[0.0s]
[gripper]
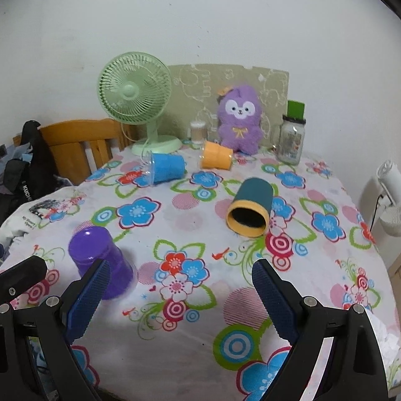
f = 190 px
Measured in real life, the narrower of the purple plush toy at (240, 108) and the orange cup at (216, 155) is the orange cup.
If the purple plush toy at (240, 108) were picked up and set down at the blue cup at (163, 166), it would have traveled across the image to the left.
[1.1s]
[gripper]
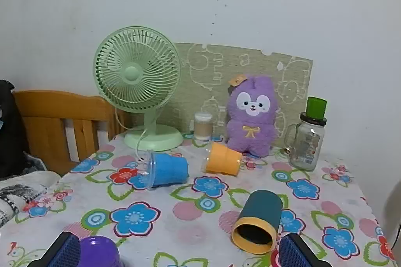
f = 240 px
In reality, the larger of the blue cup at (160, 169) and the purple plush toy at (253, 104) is the purple plush toy.
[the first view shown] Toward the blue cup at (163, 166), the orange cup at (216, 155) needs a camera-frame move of 4.8 inches left, 1.5 inches down and 1.5 inches back.
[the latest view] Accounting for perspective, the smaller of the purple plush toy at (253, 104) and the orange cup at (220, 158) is the orange cup.
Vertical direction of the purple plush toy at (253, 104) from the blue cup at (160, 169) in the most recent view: up
